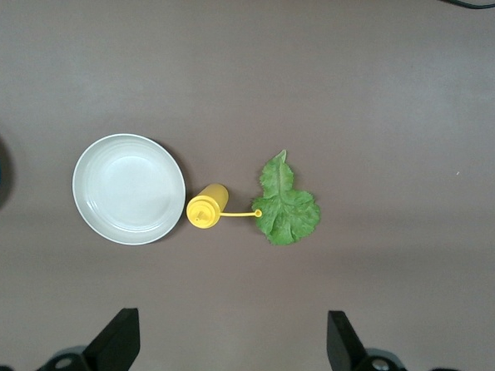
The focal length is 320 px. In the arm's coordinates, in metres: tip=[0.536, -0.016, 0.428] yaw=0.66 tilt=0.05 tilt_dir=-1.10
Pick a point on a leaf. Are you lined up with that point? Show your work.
Leaf: pixel (289, 218)
Spot straight below the gripper: (251, 194)
Offset right in the picture ≈ 0.070 m
Offset up in the picture ≈ -0.044 m
Picture right, in the arm's axes = (cos(yaw), sin(yaw)) = (cos(0.66), sin(0.66)) = (0.790, 0.613)
Picture up, in the arm's axes = (-sin(yaw), cos(yaw)) = (-0.613, 0.790)
Move = offset right × picture right + offset up × picture up = 0.070 × (0.790, 0.613) + (-0.044) × (-0.613, 0.790) = (0.082, 0.008) m
New position = tip + move = (0.536, -0.016) + (0.082, 0.008) = (0.618, -0.008) m
Distance to move = √(0.082² + 0.008²) = 0.082 m
Lined up (within 0.02 m)? 0.082 ≥ 0.02, so no
